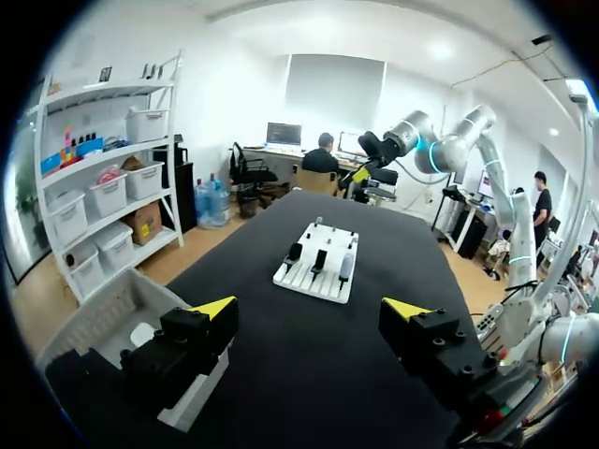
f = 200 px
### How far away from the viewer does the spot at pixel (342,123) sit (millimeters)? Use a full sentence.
The spot at pixel (342,123) sits 2718 millimeters from the camera.

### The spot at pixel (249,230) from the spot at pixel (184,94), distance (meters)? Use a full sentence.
The spot at pixel (249,230) and the spot at pixel (184,94) sit about 2.008 meters from each other.

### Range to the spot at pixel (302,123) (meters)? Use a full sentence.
Measured from the camera, the spot at pixel (302,123) is 2.879 meters away.

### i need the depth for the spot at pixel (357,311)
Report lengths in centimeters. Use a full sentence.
The depth of the spot at pixel (357,311) is 34.3 centimeters.

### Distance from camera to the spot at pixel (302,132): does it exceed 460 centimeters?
No

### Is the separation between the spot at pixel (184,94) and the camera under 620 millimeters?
No

